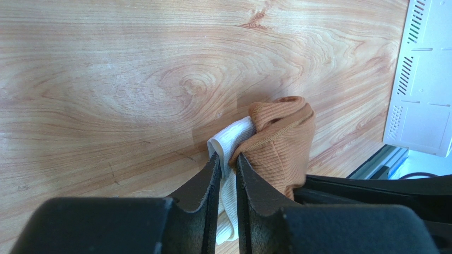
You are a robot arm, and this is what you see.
Prompt: The ribbed brown cloth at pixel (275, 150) is how far from the camera?
A: 138 millimetres
B: 662 millimetres
C: 302 millimetres
D: 63 millimetres
Response: A

Prompt: hmm, the ribbed brown cloth... left of my hand or right?
A: left
B: right
Response: B

